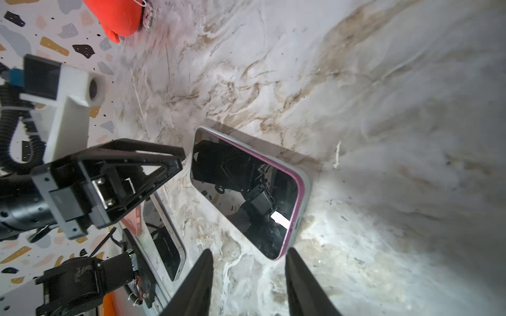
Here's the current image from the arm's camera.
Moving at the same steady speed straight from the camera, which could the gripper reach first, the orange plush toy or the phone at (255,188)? the phone
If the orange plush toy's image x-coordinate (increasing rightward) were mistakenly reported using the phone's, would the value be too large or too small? too large
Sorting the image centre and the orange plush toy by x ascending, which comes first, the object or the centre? the object
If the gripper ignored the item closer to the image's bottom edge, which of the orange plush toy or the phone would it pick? the orange plush toy
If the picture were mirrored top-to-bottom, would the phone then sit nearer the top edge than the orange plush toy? yes
